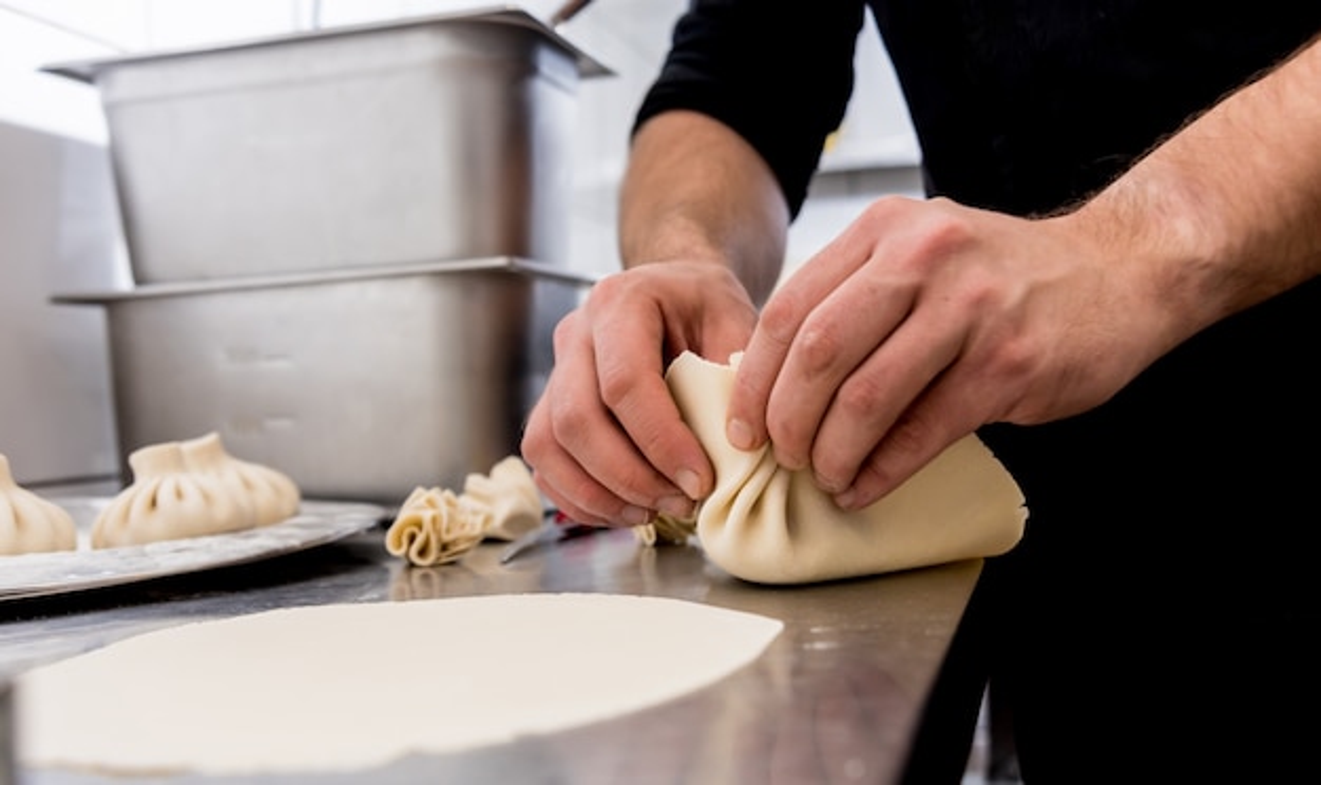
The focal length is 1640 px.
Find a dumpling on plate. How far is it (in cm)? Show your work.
Pixel: (167, 503)
Opposite edges: (98, 515), (239, 496)
Apparent span = sqrt((239 - 98)^2 + (515 - 496)^2) = 142 px
Physical span ≈ 7.2 cm
Depth = focal length * physical span / apparent span = 1640 * 7.2 / 142 = 83.2 cm
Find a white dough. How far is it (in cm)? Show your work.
Pixel: (370, 682)
Opposite edges: (22, 720), (781, 625)
Apparent span = sqrt((781 - 22)^2 + (720 - 625)^2) = 765 px
Physical span ≈ 26.8 cm
Depth = focal length * physical span / apparent span = 1640 * 26.8 / 765 = 57.5 cm
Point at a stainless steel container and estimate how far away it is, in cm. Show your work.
Pixel: (347, 148)
Opposite edges: (115, 165), (570, 127)
Apparent span = sqrt((570 - 115)^2 + (165 - 127)^2) = 457 px
Physical span ≈ 27.1 cm
Depth = focal length * physical span / apparent span = 1640 * 27.1 / 457 = 97.3 cm
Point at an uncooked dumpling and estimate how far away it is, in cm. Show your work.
Pixel: (811, 522)
Opposite edges: (718, 480), (1018, 539)
Apparent span = sqrt((1018 - 718)^2 + (539 - 480)^2) = 306 px
Physical span ≈ 13.0 cm
Depth = focal length * physical span / apparent span = 1640 * 13.0 / 306 = 69.7 cm
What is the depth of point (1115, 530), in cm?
85.9
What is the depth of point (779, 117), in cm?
106.4
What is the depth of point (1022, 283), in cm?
61.9
